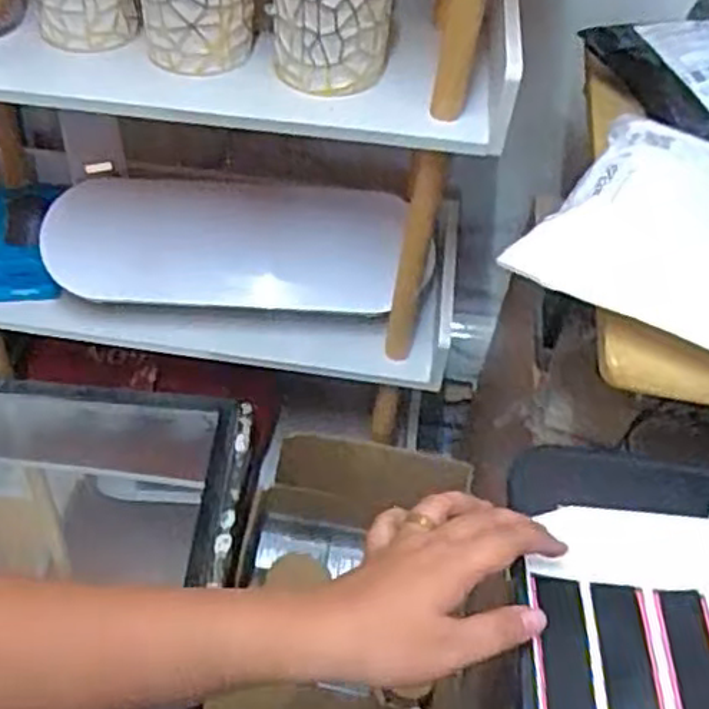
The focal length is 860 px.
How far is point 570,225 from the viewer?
567mm

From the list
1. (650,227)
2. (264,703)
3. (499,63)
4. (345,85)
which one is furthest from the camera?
(264,703)

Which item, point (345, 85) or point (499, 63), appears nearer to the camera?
point (499, 63)

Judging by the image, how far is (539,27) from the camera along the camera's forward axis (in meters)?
1.084

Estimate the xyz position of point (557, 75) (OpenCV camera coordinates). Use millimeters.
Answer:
(253, -355, 1099)

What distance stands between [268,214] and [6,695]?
2.002ft

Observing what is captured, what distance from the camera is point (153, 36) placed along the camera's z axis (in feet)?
2.332

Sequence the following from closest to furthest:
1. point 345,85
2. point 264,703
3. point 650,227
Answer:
point 650,227
point 345,85
point 264,703

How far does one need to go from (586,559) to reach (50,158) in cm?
81.2

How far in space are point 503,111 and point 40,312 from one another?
55.6 centimetres

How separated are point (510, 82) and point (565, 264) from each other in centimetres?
17.6

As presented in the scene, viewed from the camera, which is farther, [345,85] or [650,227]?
[345,85]

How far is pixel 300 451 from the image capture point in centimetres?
107.7

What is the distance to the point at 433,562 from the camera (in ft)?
1.484

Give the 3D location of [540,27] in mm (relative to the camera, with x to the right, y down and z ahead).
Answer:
(229, -410, 1083)

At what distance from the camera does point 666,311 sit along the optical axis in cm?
54.3

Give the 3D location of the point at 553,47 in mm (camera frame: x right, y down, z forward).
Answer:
(244, -384, 1083)

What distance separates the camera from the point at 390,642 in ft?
1.402

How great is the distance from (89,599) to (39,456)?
70.9 centimetres

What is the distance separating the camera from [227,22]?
0.703m

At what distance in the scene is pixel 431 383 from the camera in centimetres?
91.2

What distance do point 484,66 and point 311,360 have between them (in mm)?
373
